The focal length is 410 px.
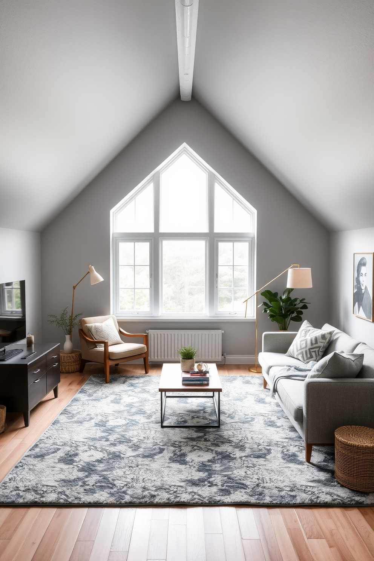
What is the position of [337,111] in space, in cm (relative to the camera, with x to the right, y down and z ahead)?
(119, -134, 323)

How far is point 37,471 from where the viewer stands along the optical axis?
122 inches

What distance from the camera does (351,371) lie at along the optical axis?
11.1 feet

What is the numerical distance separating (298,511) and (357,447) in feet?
1.98

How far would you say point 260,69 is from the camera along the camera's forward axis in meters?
3.81

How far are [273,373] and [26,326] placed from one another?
3.38 meters

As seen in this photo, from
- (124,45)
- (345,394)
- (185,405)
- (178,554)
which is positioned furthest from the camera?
(185,405)

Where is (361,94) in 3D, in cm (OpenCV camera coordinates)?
(121, -129, 282)

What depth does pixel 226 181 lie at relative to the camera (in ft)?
20.4

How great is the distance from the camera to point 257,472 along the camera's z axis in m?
3.10

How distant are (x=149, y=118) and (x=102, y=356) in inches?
136

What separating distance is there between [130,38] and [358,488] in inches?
164

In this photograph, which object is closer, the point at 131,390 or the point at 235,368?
the point at 131,390

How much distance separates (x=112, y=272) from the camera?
6406mm

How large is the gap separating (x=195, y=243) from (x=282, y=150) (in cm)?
206

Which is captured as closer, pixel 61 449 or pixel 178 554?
pixel 178 554

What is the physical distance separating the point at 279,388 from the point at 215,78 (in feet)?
11.8

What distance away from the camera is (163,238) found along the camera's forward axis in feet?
21.1

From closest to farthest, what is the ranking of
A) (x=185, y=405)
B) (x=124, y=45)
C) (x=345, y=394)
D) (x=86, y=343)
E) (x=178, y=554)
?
(x=178, y=554) → (x=345, y=394) → (x=124, y=45) → (x=185, y=405) → (x=86, y=343)

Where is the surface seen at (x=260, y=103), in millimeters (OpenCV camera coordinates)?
(793, -1909, 4387)

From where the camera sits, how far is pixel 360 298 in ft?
15.9

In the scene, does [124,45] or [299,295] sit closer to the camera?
[124,45]

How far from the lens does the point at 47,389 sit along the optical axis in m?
4.50
